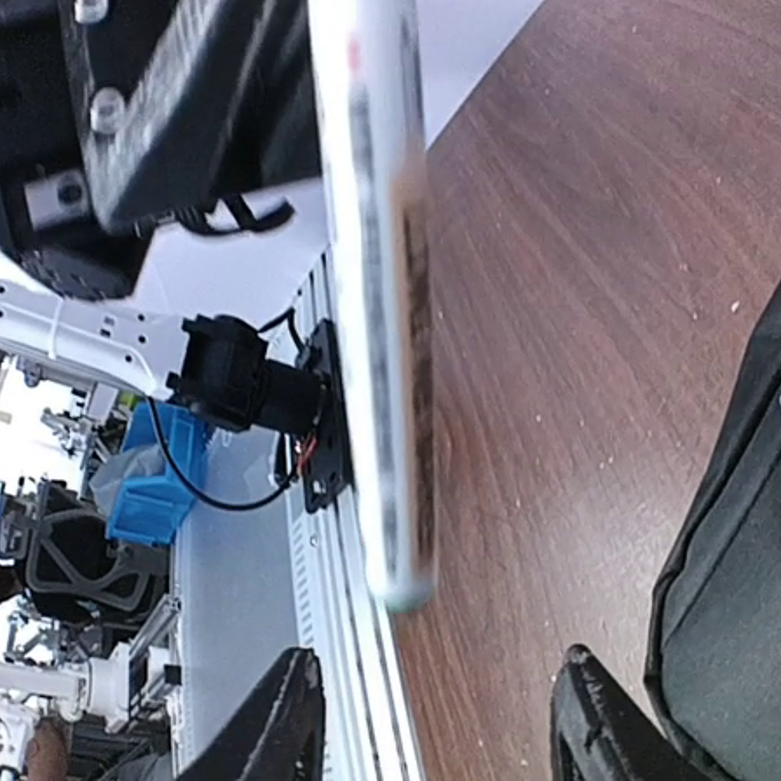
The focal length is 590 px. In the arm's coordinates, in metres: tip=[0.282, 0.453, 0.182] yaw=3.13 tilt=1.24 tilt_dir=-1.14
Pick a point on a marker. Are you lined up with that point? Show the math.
Marker: pixel (377, 311)
Going straight down, the gripper lands at: (669, 670)
Offset right in the picture ≈ 0.041 m, ignoring height (the point only appears left of the landing spot because of the viewpoint)
Offset up in the picture ≈ 0.032 m
Picture right, in the arm's axes = (cos(yaw), sin(yaw)) = (cos(3.13), sin(3.13)) = (-1.000, 0.012)
Picture up, in the arm's axes = (-sin(yaw), cos(yaw)) = (-0.012, -1.000)
Move = offset right × picture right + offset up × picture up = 0.041 × (-1.000, 0.012) + 0.032 × (-0.012, -1.000) = (-0.041, -0.032) m
Target = tip + move = (0.282, 0.453) + (-0.041, -0.032) = (0.241, 0.421) m
Length of the move = √((-0.041)² + (-0.032)²) = 0.052 m
Lined up (within 0.02 m)? 0.052 ≥ 0.02, so no
